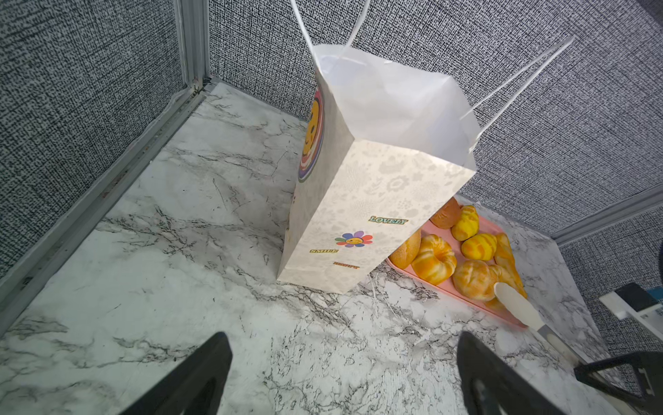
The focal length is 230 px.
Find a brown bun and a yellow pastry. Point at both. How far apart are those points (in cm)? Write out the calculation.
Brown bun: at (445, 218), depth ≈ 54.6 cm
Yellow pastry: at (433, 264), depth ≈ 44.2 cm
Offset in the image plane ≈ 10.6 cm
Depth offset = 54.6 − 44.2 = 10.4 cm
Distance = √(offset in the image plane² + depth offset²) = √(10.6² + 10.4²) = 14.8 cm
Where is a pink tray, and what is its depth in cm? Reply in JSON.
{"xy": [438, 288], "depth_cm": 46.4}
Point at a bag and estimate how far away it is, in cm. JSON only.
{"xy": [390, 185], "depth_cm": 18.4}
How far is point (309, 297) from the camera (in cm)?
35.5
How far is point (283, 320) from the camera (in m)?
0.324
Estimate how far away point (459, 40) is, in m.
0.448
